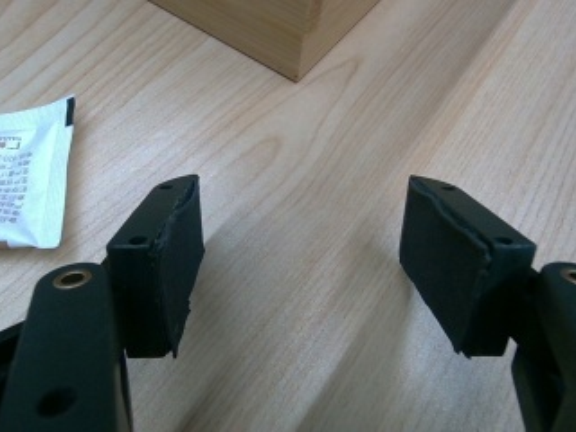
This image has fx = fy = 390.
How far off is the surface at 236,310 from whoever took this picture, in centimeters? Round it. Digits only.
10
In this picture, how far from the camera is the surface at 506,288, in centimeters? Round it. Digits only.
7
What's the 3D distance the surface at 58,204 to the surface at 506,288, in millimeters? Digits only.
109
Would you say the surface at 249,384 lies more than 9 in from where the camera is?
no
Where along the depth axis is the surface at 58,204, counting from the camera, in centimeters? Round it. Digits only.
11
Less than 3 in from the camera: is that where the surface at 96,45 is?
no
